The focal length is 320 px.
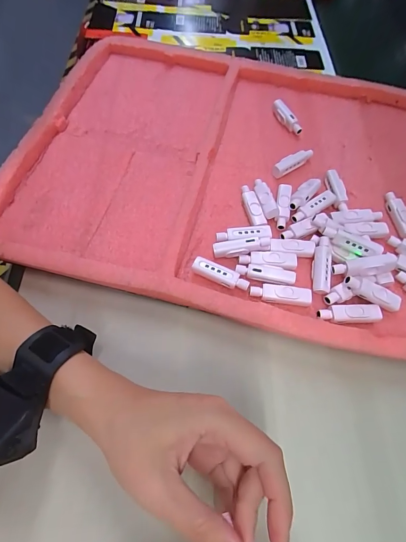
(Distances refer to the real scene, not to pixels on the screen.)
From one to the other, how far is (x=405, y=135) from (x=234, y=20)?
0.370 metres

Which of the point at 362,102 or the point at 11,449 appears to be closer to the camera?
the point at 11,449

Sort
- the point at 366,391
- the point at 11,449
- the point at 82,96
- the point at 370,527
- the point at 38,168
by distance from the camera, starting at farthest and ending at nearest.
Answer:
the point at 82,96 → the point at 38,168 → the point at 366,391 → the point at 370,527 → the point at 11,449

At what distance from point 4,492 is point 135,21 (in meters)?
0.704

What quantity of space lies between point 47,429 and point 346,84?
0.553 m

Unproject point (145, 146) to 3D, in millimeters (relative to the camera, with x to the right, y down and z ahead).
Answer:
(-71, -153, 390)

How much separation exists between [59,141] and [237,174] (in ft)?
0.727

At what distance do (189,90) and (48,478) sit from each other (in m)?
0.463

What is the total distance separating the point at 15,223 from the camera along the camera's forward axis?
32.9 cm

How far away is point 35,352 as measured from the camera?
22.4 cm

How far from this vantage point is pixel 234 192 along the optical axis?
36.1cm

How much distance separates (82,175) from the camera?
36.5 centimetres

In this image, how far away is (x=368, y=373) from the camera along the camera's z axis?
28.7cm

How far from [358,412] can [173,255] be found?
8.32 inches

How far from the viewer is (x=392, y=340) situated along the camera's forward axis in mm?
270

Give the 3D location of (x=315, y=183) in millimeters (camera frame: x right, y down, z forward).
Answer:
(126, -98, 354)

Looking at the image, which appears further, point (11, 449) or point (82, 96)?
point (82, 96)

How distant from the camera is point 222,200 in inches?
14.09

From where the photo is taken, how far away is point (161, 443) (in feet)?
0.620

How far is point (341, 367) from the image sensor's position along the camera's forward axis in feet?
0.951

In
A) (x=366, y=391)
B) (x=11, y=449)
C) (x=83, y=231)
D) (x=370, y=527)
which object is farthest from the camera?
(x=83, y=231)

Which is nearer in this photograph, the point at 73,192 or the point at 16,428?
the point at 16,428

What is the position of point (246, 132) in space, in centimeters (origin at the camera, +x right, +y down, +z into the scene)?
(5.4, -17.2, 39.4)
